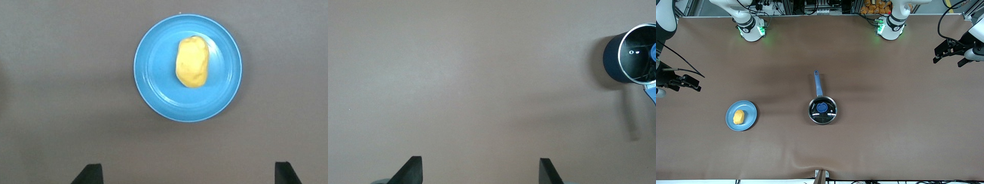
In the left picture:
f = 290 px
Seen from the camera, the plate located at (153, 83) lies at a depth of 549 millimetres.
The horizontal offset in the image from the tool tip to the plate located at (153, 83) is 88 millimetres to the left.
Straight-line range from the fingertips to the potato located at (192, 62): 343 millimetres.
